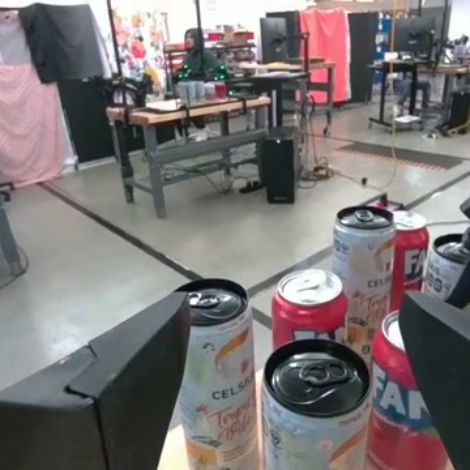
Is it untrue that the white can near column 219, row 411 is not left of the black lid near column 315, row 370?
yes
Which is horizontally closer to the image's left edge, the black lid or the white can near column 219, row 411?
the white can
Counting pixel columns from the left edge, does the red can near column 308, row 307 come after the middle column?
yes
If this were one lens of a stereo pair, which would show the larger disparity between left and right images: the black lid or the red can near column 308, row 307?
the black lid
